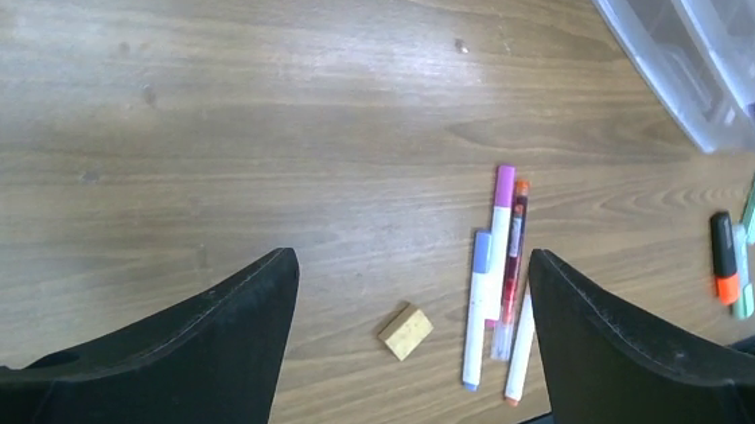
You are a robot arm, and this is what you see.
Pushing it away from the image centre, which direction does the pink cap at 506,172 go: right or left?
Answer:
right
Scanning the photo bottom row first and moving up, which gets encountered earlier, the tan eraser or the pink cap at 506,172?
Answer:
the tan eraser
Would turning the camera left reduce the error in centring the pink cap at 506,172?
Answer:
no
